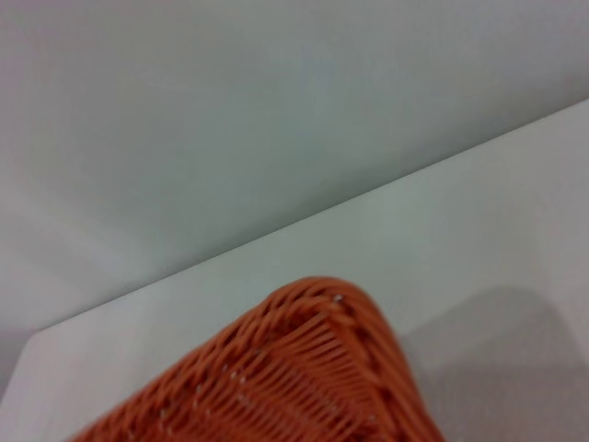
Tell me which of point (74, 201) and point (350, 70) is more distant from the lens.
point (74, 201)

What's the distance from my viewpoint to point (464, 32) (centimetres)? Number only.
31.3

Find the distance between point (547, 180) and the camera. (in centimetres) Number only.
31.6

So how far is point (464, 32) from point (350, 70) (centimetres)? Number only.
6.9

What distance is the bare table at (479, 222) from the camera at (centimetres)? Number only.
33.2

